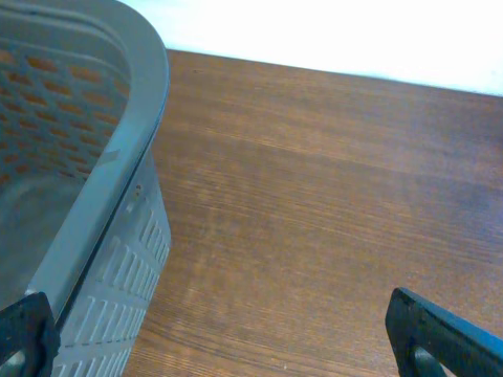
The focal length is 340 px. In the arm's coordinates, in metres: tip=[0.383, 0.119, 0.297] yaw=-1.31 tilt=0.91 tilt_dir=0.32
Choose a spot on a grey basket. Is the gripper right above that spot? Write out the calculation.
Grey basket: pixel (26, 85)
Where the gripper would land: (240, 341)
Offset right in the picture: about -0.166 m
Offset up in the picture: about 0.184 m
Picture right, in the arm's axes = (cos(yaw), sin(yaw)) = (cos(-1.31), sin(-1.31)) = (0.258, -0.966)
Picture up, in the arm's axes = (-sin(yaw), cos(yaw)) = (0.966, 0.258)
Move = offset right * picture right + offset up * picture up = -0.166 * (0.258, -0.966) + 0.184 * (0.966, 0.258) = (0.135, 0.208) m
Target = tip + move = (0.383, 0.119) + (0.135, 0.208) = (0.518, 0.327) m
Length of the move = sqrt(0.135^2 + 0.208^2) = 0.248 m
Lined up (within 0.02 m)? 0.248 >= 0.02, so no
